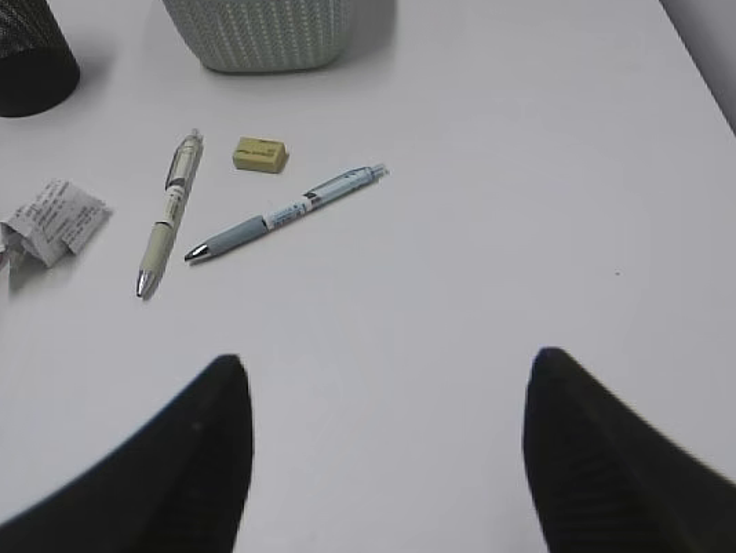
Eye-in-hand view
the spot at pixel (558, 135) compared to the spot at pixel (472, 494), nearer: spot at pixel (472, 494)
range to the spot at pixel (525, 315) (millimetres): 383
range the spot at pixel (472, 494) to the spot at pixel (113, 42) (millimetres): 470
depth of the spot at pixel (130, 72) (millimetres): 548
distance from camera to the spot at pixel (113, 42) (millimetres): 575
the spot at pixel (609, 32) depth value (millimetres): 530
